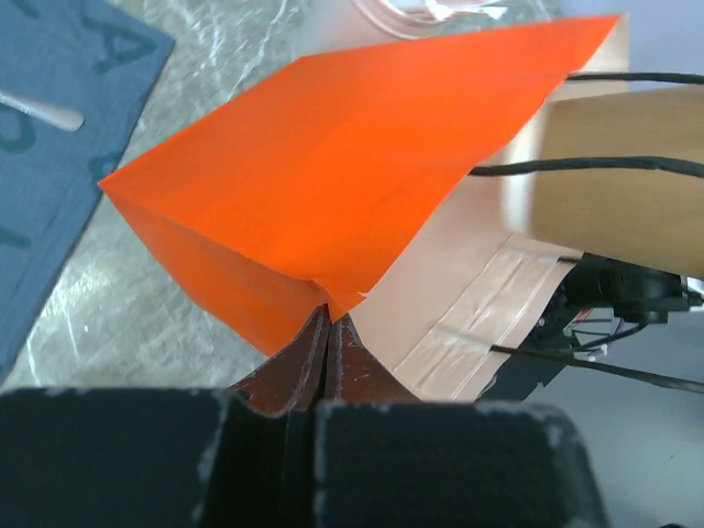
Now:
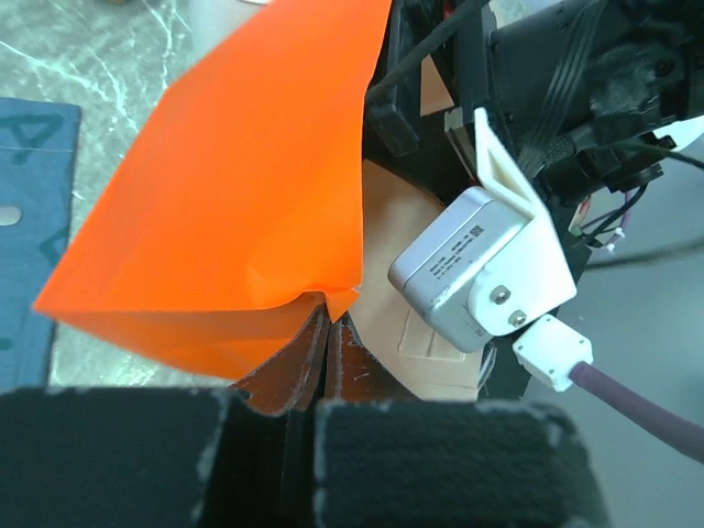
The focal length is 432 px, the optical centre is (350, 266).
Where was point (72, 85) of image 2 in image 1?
[175, 15]
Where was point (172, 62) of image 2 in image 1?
[276, 31]
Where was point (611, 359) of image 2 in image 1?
hidden
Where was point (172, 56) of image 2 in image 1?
[278, 25]
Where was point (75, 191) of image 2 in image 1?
[140, 121]
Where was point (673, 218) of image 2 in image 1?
[653, 353]
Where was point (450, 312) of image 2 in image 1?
moved
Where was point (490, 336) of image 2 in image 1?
moved
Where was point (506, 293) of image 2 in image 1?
hidden
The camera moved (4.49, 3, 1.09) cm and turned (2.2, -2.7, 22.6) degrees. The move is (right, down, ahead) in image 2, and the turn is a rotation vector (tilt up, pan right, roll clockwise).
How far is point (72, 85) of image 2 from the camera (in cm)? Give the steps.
Match in image 1: (175, 15)
Lens distortion: small
Without the rotation = (175, 15) rotated by (-2.2, 2.7, -22.6) degrees = (125, 120)
Shift in x = 125 - 72 = 53 px
Pixels from centre = 125 - 350 = -225 px
Depth = (focal length × move right - pixels from centre × move ahead) / shift = (432 × 4.49 - (-225) × 1.09) / 53 = (1939.68 - (-245.25)) / 53 = 2184.93 / 53 = 41.2 cm
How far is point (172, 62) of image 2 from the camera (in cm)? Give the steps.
Match in image 1: (276, 31)
Lens distortion: small
Without the rotation = (276, 31) rotated by (-2.2, 2.7, -22.6) degrees = (219, 95)
Shift in x = 219 - 172 = 47 px
Pixels from centre = 219 - 350 = -131 px
Depth = (focal length × move right - pixels from centre × move ahead) / shift = (432 × 4.49 - (-131) × 1.09) / 47 = (1939.68 - (-142.79)) / 47 = 2082.47 / 47 = 44.3 cm
